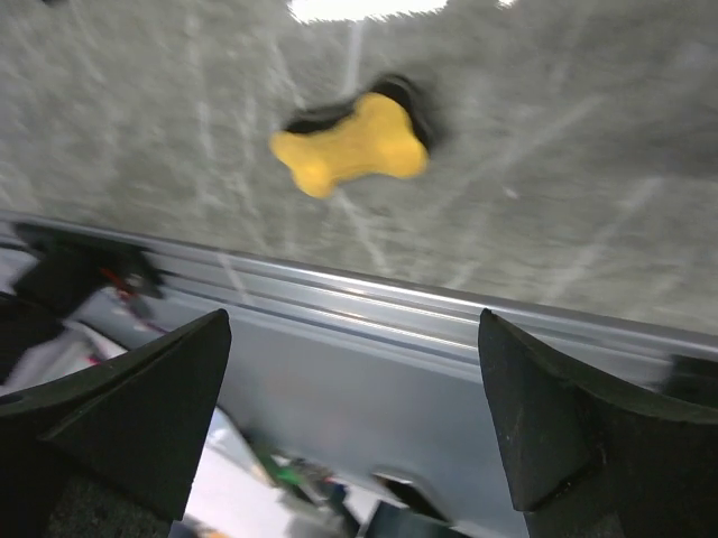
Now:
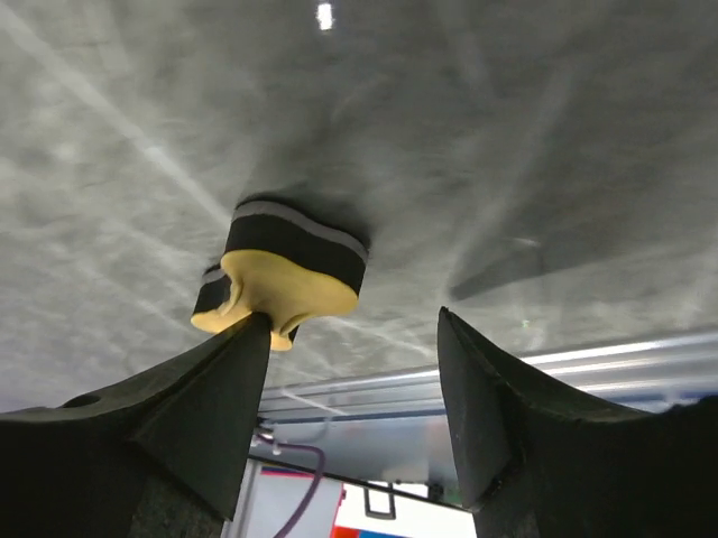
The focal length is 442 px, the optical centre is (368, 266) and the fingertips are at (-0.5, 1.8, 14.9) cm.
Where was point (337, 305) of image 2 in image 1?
[398, 164]
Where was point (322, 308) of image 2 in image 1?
[387, 165]
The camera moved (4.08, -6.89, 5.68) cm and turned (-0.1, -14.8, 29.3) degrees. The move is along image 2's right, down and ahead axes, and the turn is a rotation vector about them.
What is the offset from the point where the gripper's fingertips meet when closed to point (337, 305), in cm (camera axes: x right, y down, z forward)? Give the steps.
In image 1: (398, 164)
Lens distortion: small
Corrected for the turn = (398, 164) rotated by (0.1, 14.8, -29.3) degrees = (455, 129)
Shift in y = 129 − 305 = -176 px
Pixels from centre = 129 − 266 = -137 px
Depth = (focal length × move down − pixels from centre × move ahead) / shift = (442 × (-6.89) − (-137) × 5.68) / (-176) = (-3045.38 − (-778.16)) / (-176) = -2267.22 / (-176) = 12.9 cm
Right of the camera = (x − centre x) × depth / focal length = (337 − 368) × 12.9 / 442 = -0.9 cm
Down from the camera = (y − centre y) × depth / focal length = (305 − 266) × 12.9 / 442 = 1.1 cm
Offset = (right, down, depth) − fingertips = (-0.9, 1.1, 12.9) − (-0.5, 1.8, 14.9) = (-0.4, -0.7, -2.0) cm
Between the fingers? no
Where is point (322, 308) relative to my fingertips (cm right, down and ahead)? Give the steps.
In image 1: (387, 165)
Lens distortion: small
Corrected for the turn = (387, 165) rotated by (0.1, 14.8, -29.3) degrees = (445, 136)
Shift in y = 136 − 308 = -172 px
Pixels from centre = 136 − 266 = -130 px
Depth = (focal length × move down − pixels from centre × move ahead) / shift = (442 × (-6.89) − (-130) × 5.68) / (-172) = (-3045.38 − (-738.4)) / (-172) = -2306.98 / (-172) = 13.4 cm
Right of the camera = (x − centre x) × depth / focal length = (322 − 368) × 13.4 / 442 = -1.4 cm
Down from the camera = (y − centre y) × depth / focal length = (308 − 266) × 13.4 / 442 = 1.3 cm
Offset = (right, down, depth) − fingertips = (-1.4, 1.3, 13.4) − (-0.5, 1.8, 14.9) = (-0.9, -0.5, -1.5) cm
Between the fingers? maybe
